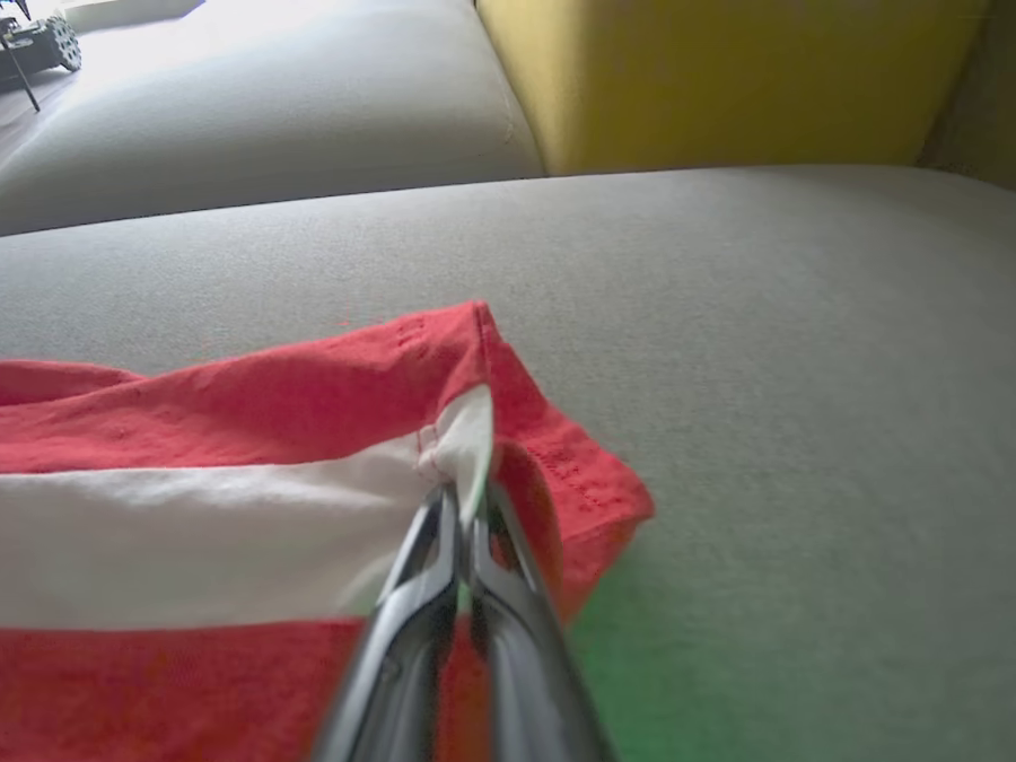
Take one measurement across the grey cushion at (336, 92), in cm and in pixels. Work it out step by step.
Actual size ≈ 49.6 cm
Endpoints: (45, 125), (503, 74)
Size in the image = √((503 - 45)² + (125 - 74)²) = 461 px
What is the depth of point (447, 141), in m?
0.511
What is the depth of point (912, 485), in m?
0.168
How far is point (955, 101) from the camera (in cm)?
43.5
